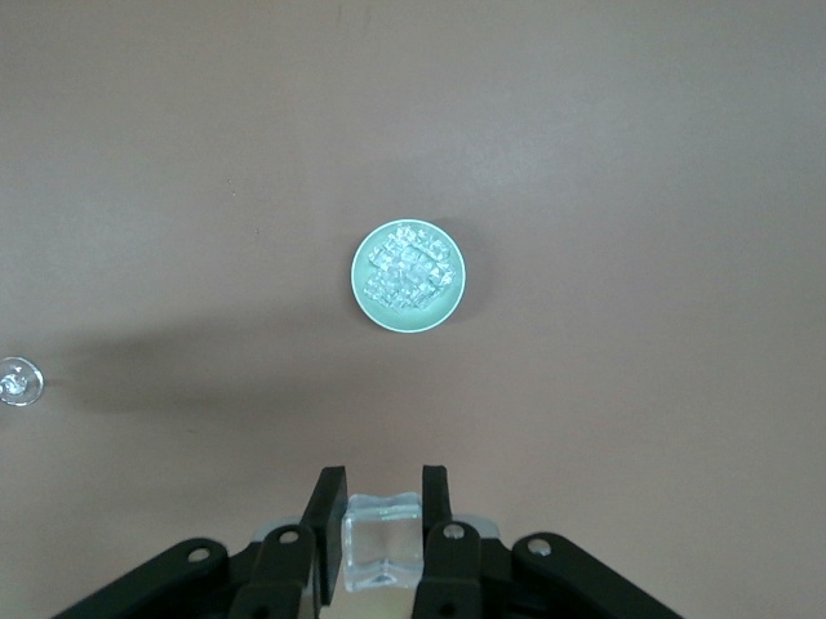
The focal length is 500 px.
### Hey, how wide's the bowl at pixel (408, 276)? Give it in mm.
Approx. 136 mm.

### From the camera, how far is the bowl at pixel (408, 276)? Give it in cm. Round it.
Approx. 61 cm.

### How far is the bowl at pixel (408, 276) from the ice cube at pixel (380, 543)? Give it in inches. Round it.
Approx. 19 in.

